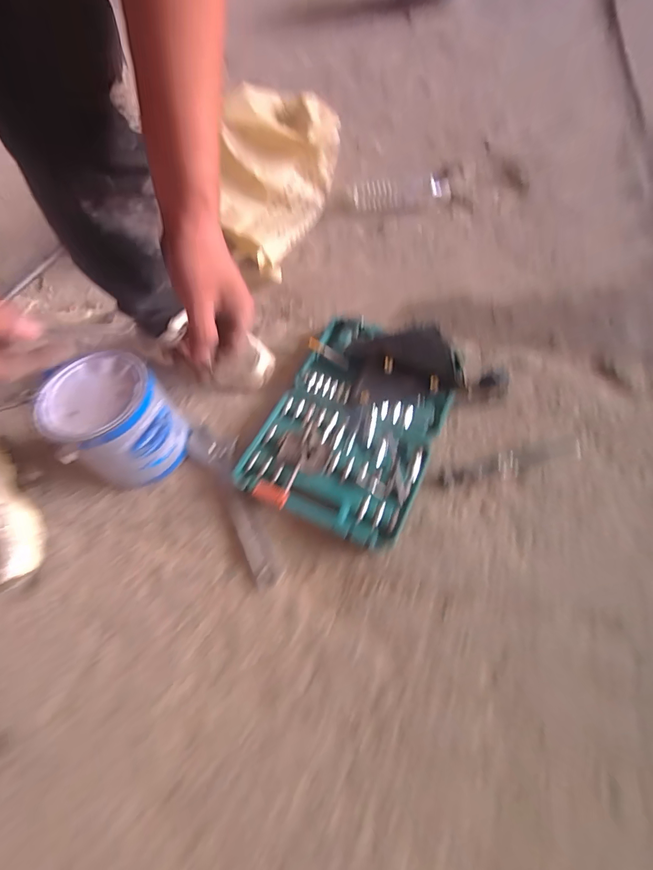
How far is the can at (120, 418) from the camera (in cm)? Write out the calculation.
Opposite edges: (69, 363), (152, 483)
True size: about 22.5 cm
Size in pixels = sqrt((152 - 69)^2 + (483 - 363)^2) = 146 px
Focal length: about 390 px
Depth = focal length * true size / size in pixels = 390 * 22.5 / 146 = 60.1 cm
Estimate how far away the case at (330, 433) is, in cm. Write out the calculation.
Opposite edges: (379, 328), (294, 515)
True size: about 34.6 cm
Size in pixels = sqrt((379 - 294)^2 + (515 - 328)^2) = 205 px
Depth = focal length * true size / size in pixels = 390 * 34.6 / 205 = 65.8 cm
